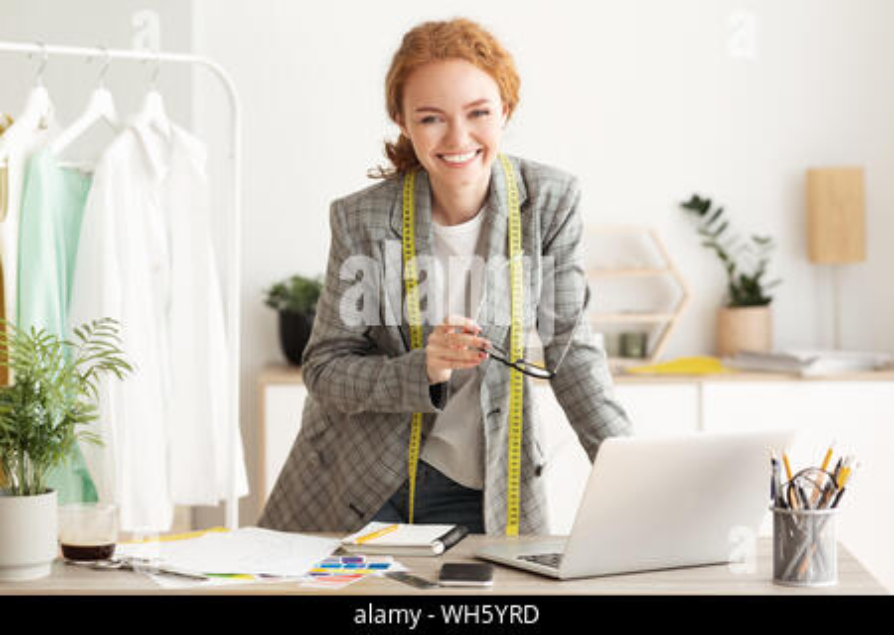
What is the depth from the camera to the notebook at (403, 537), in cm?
309.5
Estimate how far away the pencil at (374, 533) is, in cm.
313.1
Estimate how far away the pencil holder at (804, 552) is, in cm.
285.7
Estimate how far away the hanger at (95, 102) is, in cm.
413.2
